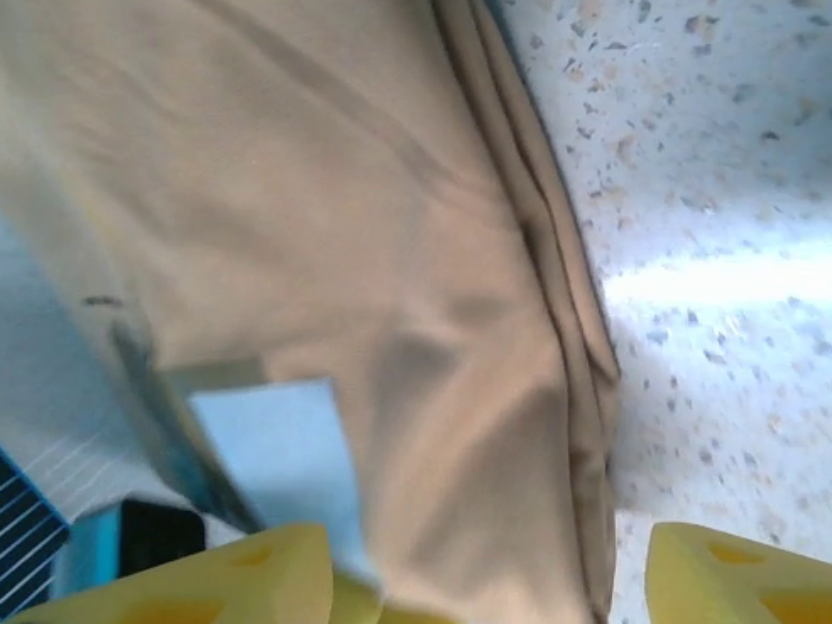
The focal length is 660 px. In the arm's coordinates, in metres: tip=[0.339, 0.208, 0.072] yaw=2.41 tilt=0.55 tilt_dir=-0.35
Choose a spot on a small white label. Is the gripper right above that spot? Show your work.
Small white label: at (262, 438)
Spot straight below the gripper: (639, 307)
Gap right in the picture ≈ -0.080 m
Gap up in the picture ≈ -0.045 m
Picture right, in the arm's axes = (cos(yaw), sin(yaw)) = (cos(2.41), sin(2.41)) = (-0.744, 0.668)
Picture up, in the arm's axes = (-sin(yaw), cos(yaw)) = (-0.668, -0.744)
Move = gap right × picture right + gap up × picture up = -0.080 × (-0.744, 0.668) + (-0.045) × (-0.668, -0.744) = (0.090, -0.020) m
Goal = tip + move = (0.339, 0.208) + (0.090, -0.020) = (0.429, 0.188) m
Length of the move = √(0.090² + (-0.020)²) = 0.092 m
Lined up (within 0.02 m)? 0.092 ≥ 0.02, so no
